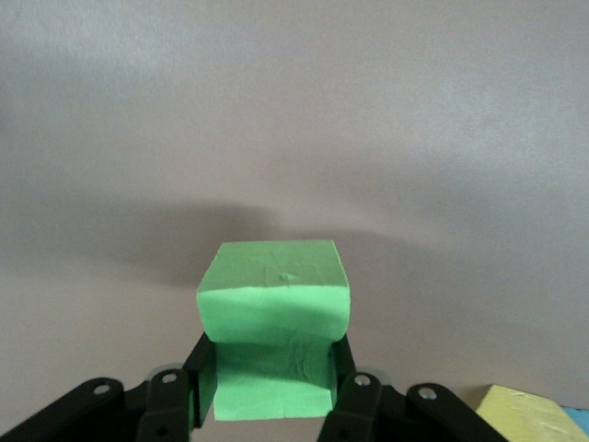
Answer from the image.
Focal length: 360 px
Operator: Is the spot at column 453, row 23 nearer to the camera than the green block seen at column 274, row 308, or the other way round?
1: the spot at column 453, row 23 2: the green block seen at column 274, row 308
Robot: 2
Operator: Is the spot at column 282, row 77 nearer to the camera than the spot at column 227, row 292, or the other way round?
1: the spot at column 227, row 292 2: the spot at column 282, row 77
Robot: 1
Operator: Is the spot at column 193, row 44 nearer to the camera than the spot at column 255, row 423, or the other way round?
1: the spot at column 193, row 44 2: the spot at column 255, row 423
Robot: 1
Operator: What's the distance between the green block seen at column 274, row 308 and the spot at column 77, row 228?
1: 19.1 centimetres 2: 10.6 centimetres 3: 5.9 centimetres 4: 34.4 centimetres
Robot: 1
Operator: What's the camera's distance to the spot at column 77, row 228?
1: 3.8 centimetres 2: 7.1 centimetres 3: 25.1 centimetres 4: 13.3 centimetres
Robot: 3
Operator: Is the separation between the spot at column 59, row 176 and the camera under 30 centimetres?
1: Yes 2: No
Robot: 1
